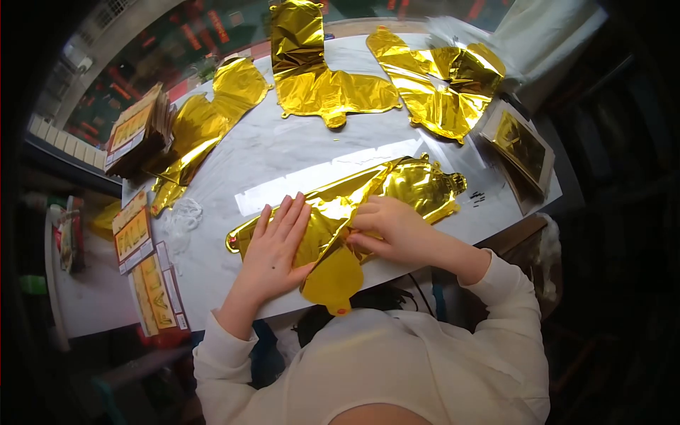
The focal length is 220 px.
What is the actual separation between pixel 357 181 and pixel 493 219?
0.28 meters

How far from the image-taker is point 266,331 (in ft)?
2.42

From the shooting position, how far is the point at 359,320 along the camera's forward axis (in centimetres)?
41.6

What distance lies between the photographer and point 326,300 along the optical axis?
0.35 meters

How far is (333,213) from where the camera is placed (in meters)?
0.36

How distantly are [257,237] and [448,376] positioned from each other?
1.140 feet

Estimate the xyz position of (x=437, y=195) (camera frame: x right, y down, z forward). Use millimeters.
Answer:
(165, -56, 373)

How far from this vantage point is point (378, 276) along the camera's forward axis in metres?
0.35

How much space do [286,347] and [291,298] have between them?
0.27 metres

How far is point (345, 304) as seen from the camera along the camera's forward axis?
1.172 ft

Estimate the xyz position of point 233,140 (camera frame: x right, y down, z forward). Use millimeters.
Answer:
(-235, -175, 381)

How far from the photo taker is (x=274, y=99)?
1.286ft

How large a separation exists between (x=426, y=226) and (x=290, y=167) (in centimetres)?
25.5

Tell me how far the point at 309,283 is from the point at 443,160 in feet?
1.09

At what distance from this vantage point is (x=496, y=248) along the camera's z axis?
0.68 meters

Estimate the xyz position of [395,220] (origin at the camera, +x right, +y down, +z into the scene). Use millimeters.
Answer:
(61, -7, 272)

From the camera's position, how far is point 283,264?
32.2 centimetres

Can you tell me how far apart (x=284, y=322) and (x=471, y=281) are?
0.45 m
